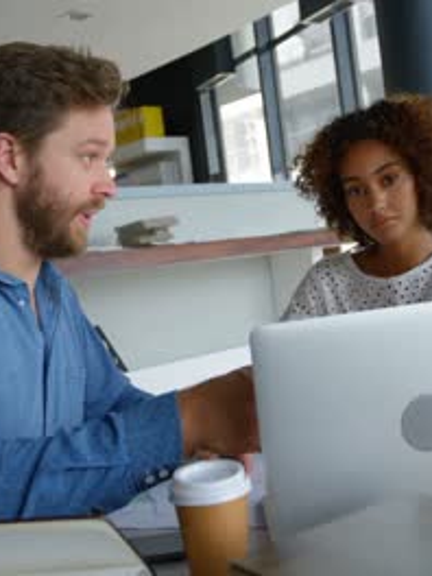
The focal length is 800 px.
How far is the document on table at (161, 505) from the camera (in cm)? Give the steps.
Endpoints: (109, 521), (264, 473)
Actual span ≈ 23.8 cm
Span in pixels = √((264 - 109)² + (521 - 473)²) = 162 px
Distance from the camera = focal length · actual span / span in pixels = 800 · 23.8 / 162 = 117.5 cm
